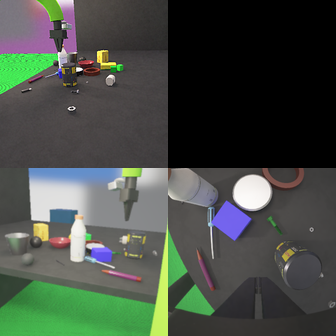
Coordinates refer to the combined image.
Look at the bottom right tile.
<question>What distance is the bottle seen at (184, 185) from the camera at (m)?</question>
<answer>Approx. 0.122 m.</answer>
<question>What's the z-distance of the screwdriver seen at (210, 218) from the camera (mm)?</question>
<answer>Approx. 244 mm.</answer>
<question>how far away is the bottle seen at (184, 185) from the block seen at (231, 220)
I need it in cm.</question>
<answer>Approx. 11.8 cm.</answer>
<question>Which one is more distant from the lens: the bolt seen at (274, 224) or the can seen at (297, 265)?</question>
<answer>The bolt.</answer>
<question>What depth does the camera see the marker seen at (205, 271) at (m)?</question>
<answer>Approx. 0.286 m.</answer>
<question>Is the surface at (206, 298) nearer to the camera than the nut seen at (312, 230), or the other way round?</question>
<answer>The nut seen at (312, 230).</answer>
